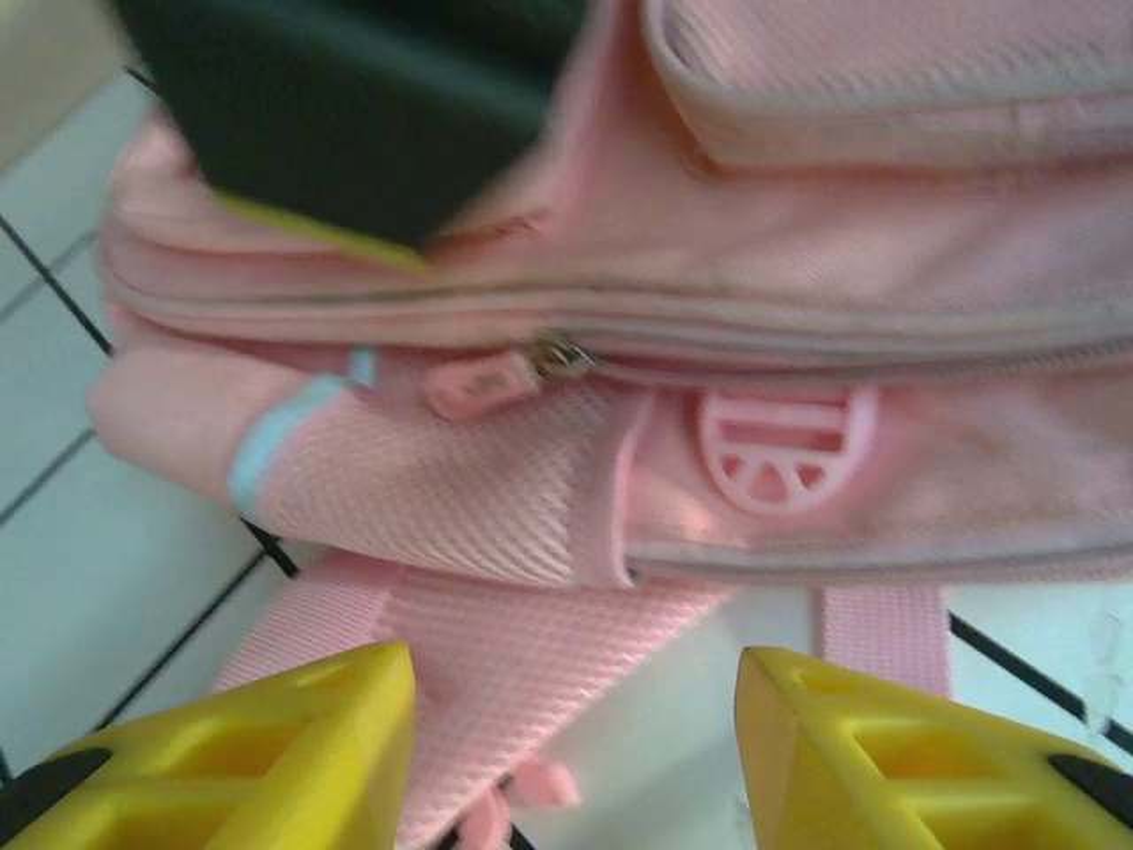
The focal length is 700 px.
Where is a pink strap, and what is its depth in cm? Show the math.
Pixel: (887, 633)
Edge pixels: (820, 641), (946, 641)
Size in pixels = 946 - 820 = 126 px
Actual size: about 2.5 cm
Distance from the camera = focal length * actual size / size in pixels = 700 * 2.5 / 126 = 13.9 cm
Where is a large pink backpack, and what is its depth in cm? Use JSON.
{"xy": [785, 323], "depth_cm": 13.0}
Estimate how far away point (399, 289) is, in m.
0.163
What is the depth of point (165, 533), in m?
0.225
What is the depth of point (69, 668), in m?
0.213
